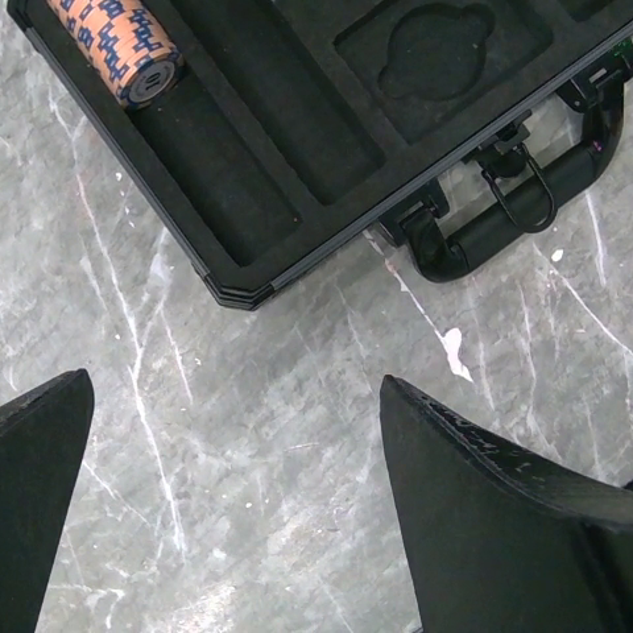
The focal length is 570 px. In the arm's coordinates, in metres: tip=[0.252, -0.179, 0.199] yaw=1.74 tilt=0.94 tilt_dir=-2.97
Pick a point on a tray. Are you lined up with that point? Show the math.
Tray: pixel (338, 98)
Where the gripper would land if lowered straight down: (248, 366)
Error right in the picture ≈ 0.045 m
Error up in the picture ≈ 0.138 m
Picture right, in the arm's axes = (cos(yaw), sin(yaw)) = (cos(1.74), sin(1.74)) = (-0.168, 0.986)
Picture up, in the arm's axes = (-sin(yaw), cos(yaw)) = (-0.986, -0.168)
Move = error right × picture right + error up × picture up = 0.045 × (-0.168, 0.986) + 0.138 × (-0.986, -0.168) = (-0.144, 0.021) m
New position = tip + move = (0.252, -0.179) + (-0.144, 0.021) = (0.108, -0.158) m
Length of the move = √((-0.144)² + 0.021²) = 0.146 m
Lined up (within 0.02 m)? 0.146 ≥ 0.02, so no
